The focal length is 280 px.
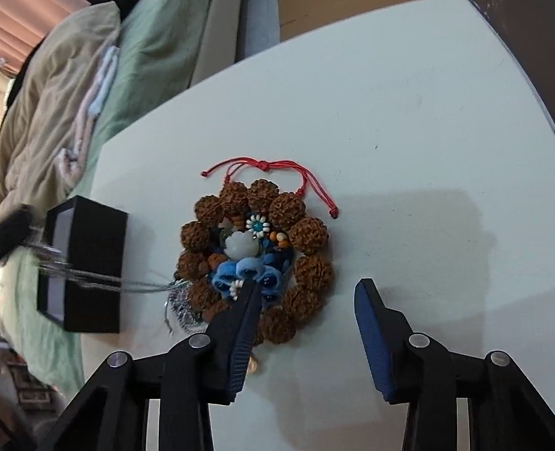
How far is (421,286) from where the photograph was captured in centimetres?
11.7

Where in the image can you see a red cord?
(274,165)

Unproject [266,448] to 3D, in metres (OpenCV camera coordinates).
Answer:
(-0.010, 0.135, 0.132)

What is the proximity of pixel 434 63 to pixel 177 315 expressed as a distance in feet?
0.787

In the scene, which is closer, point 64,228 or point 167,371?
point 167,371

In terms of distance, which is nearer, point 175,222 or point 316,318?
point 316,318

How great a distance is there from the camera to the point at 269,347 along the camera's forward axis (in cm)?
14.9

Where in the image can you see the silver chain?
(116, 283)

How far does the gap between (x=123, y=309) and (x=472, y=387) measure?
25.9 cm

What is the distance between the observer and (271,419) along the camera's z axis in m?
0.137

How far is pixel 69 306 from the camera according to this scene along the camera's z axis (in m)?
0.178

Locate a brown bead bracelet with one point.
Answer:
(257,258)

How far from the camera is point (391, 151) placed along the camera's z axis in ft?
0.455

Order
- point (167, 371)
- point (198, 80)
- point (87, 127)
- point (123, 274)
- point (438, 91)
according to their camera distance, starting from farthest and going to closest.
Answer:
point (198, 80)
point (87, 127)
point (123, 274)
point (438, 91)
point (167, 371)

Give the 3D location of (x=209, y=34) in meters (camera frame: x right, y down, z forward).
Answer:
(-0.206, -0.533, 0.652)

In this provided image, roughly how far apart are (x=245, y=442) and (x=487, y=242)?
0.589 feet

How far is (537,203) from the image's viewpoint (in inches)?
3.63

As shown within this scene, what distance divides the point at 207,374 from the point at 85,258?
0.637 ft

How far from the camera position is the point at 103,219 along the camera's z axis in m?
0.222

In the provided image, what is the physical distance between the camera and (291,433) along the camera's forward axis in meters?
0.129
